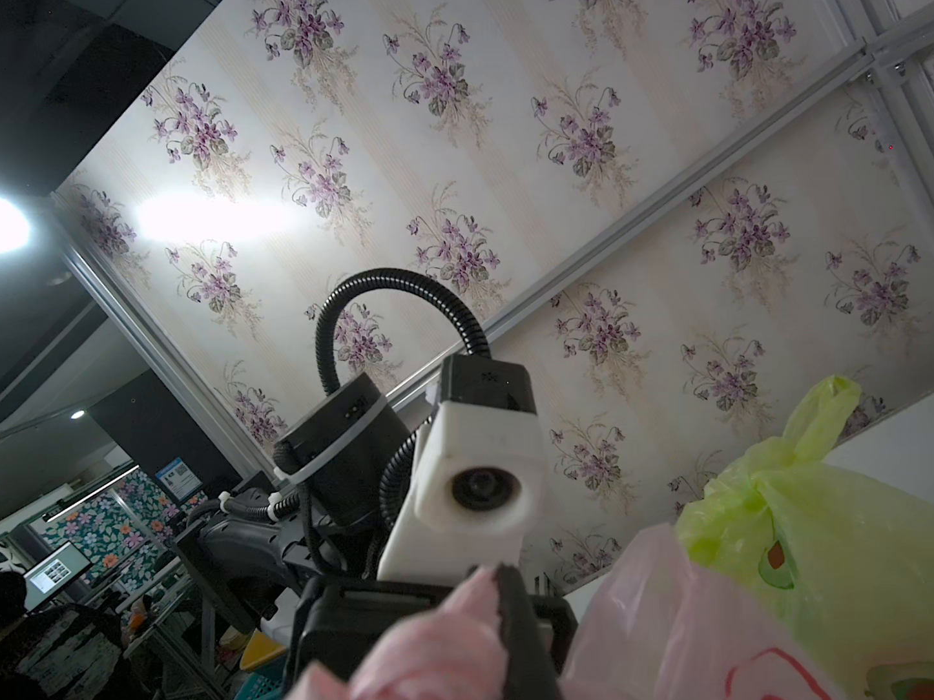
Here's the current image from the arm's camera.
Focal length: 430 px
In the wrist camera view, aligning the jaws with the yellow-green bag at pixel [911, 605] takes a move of 261 mm to the right and 168 mm down.
